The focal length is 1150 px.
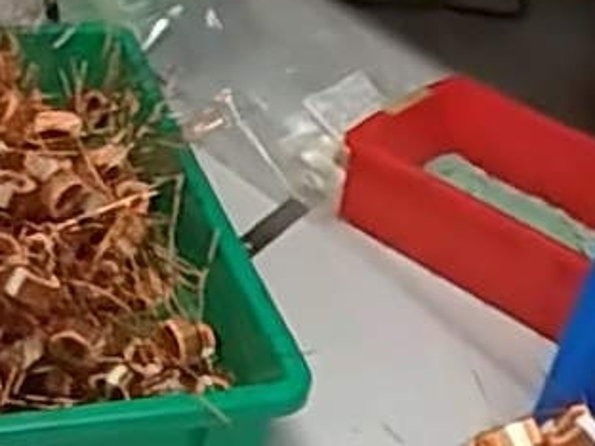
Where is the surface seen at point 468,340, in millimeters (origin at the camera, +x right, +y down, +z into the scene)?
(100, 69, 688)

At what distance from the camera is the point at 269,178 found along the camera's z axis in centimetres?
73.6

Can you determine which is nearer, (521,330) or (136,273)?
(136,273)

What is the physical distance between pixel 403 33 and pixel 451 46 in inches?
1.78

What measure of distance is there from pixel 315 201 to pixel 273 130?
0.191ft

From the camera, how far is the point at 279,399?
508mm

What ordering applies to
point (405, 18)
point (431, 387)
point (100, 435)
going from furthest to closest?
point (405, 18) → point (431, 387) → point (100, 435)

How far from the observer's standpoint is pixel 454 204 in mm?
699

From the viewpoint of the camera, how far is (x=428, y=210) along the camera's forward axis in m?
0.71

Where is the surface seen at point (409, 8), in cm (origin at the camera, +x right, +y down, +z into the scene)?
(9.8, -18.9, 101.8)

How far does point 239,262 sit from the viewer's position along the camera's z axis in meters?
0.59

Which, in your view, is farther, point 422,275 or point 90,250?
point 422,275

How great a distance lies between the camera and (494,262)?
2.269 feet

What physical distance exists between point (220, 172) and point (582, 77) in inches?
18.19

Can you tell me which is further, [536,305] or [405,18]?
[405,18]

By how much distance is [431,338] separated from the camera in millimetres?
693

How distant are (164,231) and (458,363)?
0.20 m

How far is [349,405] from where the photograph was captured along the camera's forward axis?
66.8 centimetres

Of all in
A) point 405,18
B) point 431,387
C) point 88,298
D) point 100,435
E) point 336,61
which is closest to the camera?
point 100,435

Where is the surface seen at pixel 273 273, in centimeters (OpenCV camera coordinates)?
(-1.5, 3.1, 70.9)

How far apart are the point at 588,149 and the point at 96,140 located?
33.4 cm

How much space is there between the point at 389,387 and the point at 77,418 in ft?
0.82

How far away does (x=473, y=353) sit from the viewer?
2.243 feet
